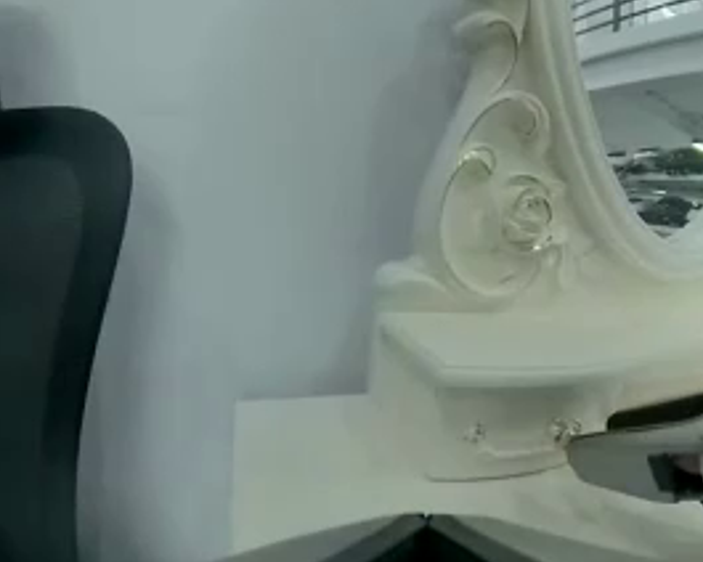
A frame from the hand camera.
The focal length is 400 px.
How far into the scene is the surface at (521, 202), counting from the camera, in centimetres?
32.1
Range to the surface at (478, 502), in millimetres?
230
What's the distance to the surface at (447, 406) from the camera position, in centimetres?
23.6
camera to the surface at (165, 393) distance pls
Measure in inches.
15.1
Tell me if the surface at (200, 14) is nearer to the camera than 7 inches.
no
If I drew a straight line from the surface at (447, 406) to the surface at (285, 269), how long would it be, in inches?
8.5
